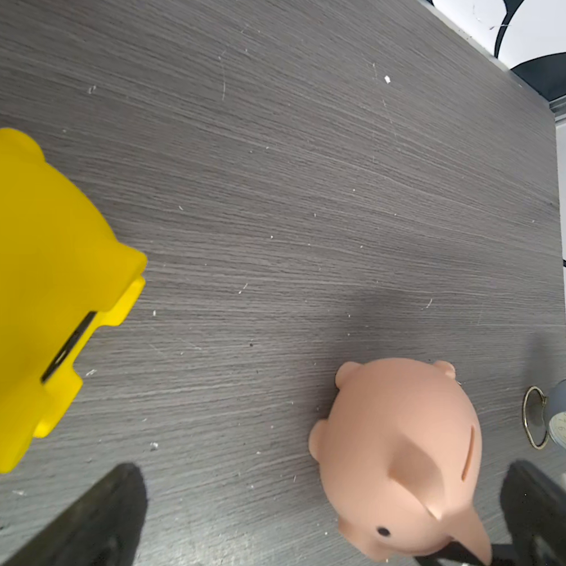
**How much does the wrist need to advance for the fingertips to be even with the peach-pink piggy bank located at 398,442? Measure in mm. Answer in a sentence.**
To be level with the peach-pink piggy bank located at 398,442, the gripper must still advance 92 mm.

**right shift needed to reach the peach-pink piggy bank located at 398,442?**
Yes

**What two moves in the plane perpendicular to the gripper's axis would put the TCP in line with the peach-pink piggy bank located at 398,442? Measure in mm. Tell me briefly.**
Shift 48 mm to the right and 95 mm down.

